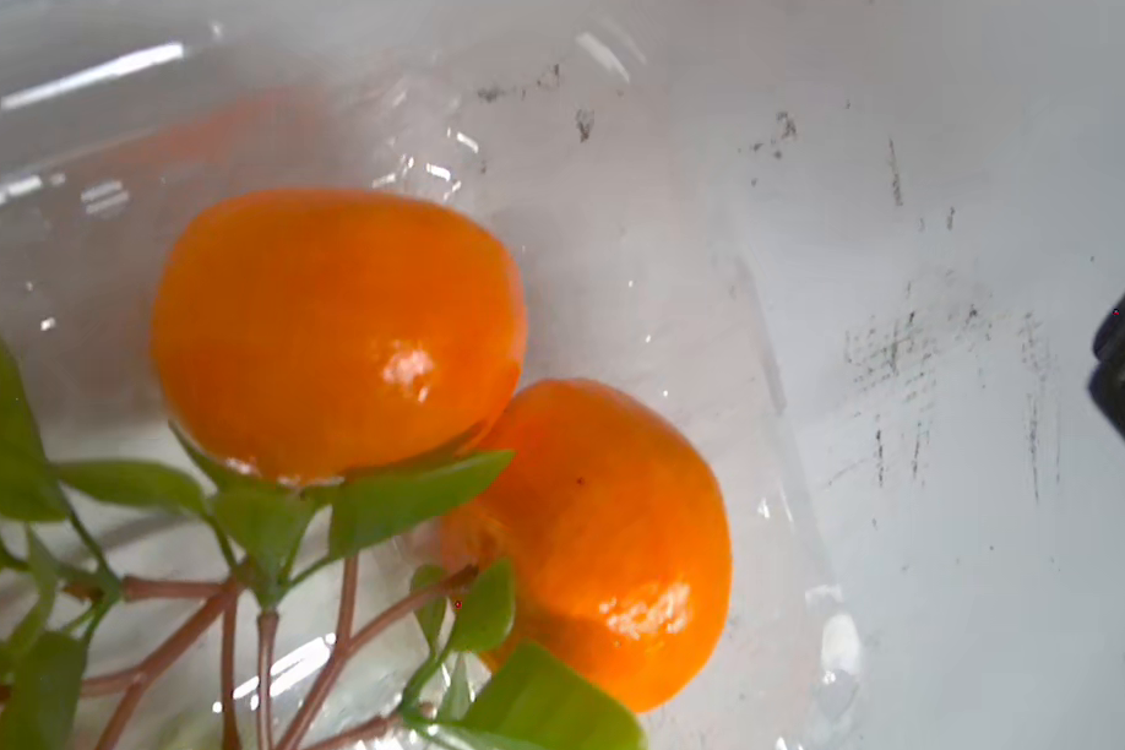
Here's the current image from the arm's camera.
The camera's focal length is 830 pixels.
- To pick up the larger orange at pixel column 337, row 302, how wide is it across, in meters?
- 0.041 meters.
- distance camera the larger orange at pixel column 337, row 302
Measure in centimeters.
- 12.0 centimeters.
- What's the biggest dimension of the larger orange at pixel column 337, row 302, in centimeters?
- 6.0 centimeters.
